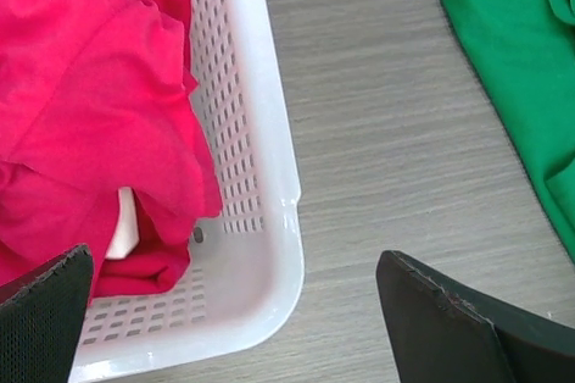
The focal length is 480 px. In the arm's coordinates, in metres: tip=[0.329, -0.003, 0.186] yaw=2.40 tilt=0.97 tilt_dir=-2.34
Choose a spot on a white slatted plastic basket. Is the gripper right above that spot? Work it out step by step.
White slatted plastic basket: at (239, 293)
Spot straight below the gripper: (231, 251)
Error right in the image ≈ 0.003 m
Error up in the image ≈ -0.021 m
Image right, in the arm's axes = (cos(yaw), sin(yaw)) = (cos(2.40), sin(2.40)) = (-0.737, 0.675)
Image up, in the arm's axes = (-sin(yaw), cos(yaw)) = (-0.675, -0.737)
Move = error right * image right + error up * image up = 0.003 * (-0.737, 0.675) + (-0.021) * (-0.675, -0.737) = (0.012, 0.018) m
Goal = tip + move = (0.329, -0.003) + (0.012, 0.018) = (0.341, 0.015) m
Length of the move = sqrt(0.012^2 + 0.018^2) = 0.022 m
Lined up (within 0.02 m)? 0.022 >= 0.02, so no
